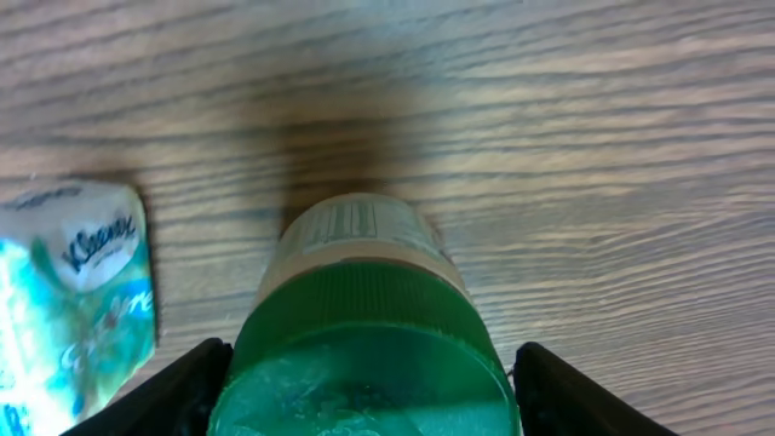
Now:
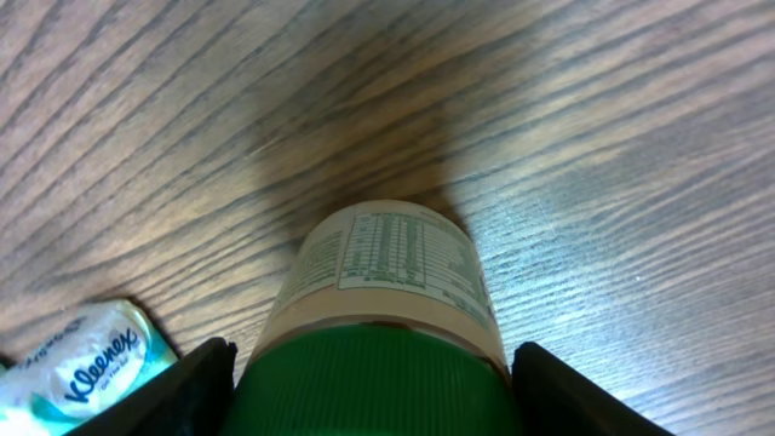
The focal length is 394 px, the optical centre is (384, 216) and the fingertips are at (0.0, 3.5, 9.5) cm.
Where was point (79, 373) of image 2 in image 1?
[81, 237]
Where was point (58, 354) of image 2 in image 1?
[60, 208]
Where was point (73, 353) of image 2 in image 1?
[77, 213]
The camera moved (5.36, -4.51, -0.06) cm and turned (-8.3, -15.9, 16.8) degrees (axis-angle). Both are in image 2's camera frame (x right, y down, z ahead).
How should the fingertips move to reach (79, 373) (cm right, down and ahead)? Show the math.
In image 1: (81, 237)
Lens distortion: small
With the camera's turn undone = (81, 237) rotated by (8.3, 15.9, -16.8) degrees = (236, 241)
Shift in x = 236 - 79 = 157 px
Pixels from centre = 236 - 384 = -148 px
Depth = (focal length × move right - pixels from centre × move ahead) / shift = (394 × 5.36 - (-148) × (-0.06)) / 157 = (2111.84 - 8.88) / 157 = 2102.96 / 157 = 13.4 cm
Right of the camera = (x - centre x) × depth / focal length = (79 - 384) × 13.4 / 394 = -10.4 cm
Down from the camera = (y - centre y) × depth / focal length = (373 - 216) × 13.4 / 394 = 5.3 cm
From the fingertips = (right, down, depth) - fingertips = (-10.4, 5.3, 13.4) - (0.0, 3.5, 9.5) = (-10.4, 1.8, 3.9) cm
Between the fingers? no
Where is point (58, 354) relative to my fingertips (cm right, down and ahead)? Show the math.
In image 1: (60, 208)
Lens distortion: small
With the camera's turn undone = (60, 208) rotated by (8.3, 15.9, -16.8) degrees = (213, 222)
Shift in x = 213 - 58 = 155 px
Pixels from centre = 213 - 384 = -171 px
Depth = (focal length × move right - pixels from centre × move ahead) / shift = (394 × 5.36 - (-171) × (-0.06)) / 155 = (2111.84 - 10.26) / 155 = 2101.58 / 155 = 13.6 cm
Right of the camera = (x - centre x) × depth / focal length = (58 - 384) × 13.6 / 394 = -11.3 cm
Down from the camera = (y - centre y) × depth / focal length = (354 - 216) × 13.6 / 394 = 4.8 cm
From the fingertips = (right, down, depth) - fingertips = (-11.3, 4.8, 13.6) - (0.0, 3.5, 9.5) = (-11.3, 1.3, 4.1) cm
Between the fingers? no
